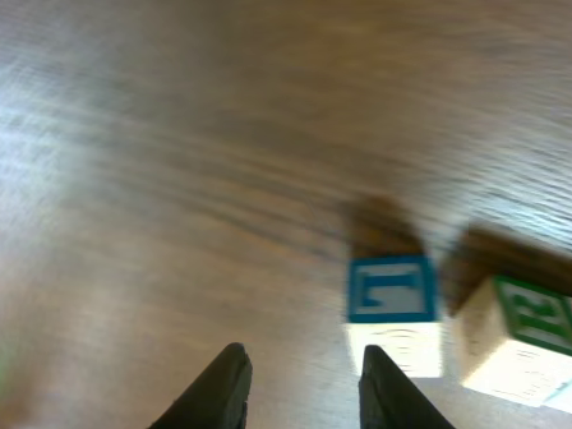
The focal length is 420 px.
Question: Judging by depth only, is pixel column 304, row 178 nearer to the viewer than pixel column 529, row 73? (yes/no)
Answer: No

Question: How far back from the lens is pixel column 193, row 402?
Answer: Approx. 6.6 cm

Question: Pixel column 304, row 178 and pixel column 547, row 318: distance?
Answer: Approx. 9.3 cm

